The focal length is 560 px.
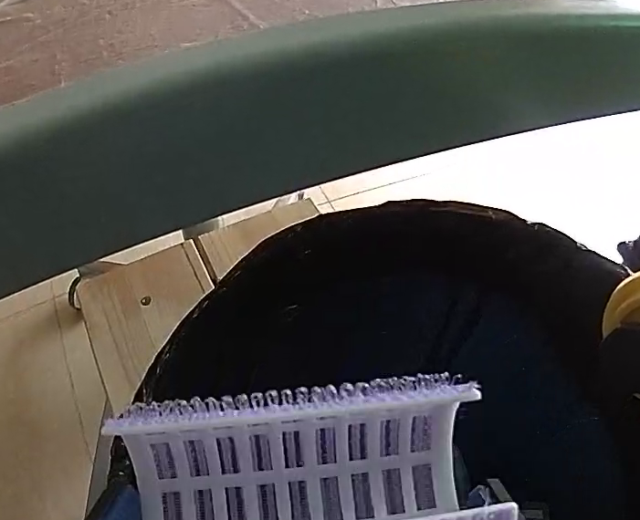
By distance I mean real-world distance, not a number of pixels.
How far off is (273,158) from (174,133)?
0.023 m

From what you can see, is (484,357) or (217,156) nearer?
(217,156)

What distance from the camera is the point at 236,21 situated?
0.142 meters

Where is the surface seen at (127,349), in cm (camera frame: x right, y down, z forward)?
(-16.9, 7.6, 46.8)

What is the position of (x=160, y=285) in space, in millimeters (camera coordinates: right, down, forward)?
(-150, 21, 515)

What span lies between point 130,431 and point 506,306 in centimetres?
19.9

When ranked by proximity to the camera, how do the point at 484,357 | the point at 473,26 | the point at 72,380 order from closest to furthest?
1. the point at 473,26
2. the point at 484,357
3. the point at 72,380

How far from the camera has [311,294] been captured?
22.3cm

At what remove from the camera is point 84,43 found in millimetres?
137

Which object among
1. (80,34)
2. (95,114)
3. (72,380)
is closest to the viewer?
(95,114)

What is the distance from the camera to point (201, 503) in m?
0.095

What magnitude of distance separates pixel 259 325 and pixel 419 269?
0.252 feet

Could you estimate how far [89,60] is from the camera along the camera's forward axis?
131 mm

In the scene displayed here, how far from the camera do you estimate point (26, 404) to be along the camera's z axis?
0.843 m

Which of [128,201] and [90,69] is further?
[90,69]

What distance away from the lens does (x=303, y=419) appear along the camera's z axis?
0.096 metres

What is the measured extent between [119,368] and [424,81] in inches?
16.20

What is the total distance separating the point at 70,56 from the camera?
0.437ft

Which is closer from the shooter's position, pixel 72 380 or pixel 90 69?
pixel 90 69

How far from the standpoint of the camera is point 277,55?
9.8 cm

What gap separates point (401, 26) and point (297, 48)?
23mm

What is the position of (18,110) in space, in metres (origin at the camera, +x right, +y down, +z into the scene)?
(-0.052, -0.028, 0.087)
